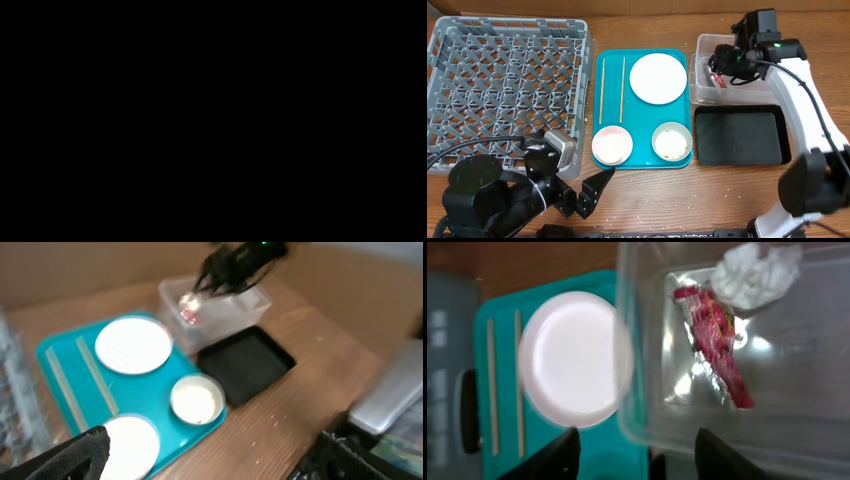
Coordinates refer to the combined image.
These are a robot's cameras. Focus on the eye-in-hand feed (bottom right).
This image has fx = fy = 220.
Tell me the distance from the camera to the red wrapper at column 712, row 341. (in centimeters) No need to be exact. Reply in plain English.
It's roughly 21 cm from the lens.
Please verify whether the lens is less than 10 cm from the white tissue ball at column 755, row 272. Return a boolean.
false
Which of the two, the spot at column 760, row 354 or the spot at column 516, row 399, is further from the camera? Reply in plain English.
Looks like the spot at column 516, row 399.
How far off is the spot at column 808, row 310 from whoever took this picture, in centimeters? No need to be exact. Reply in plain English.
21 cm, roughly.
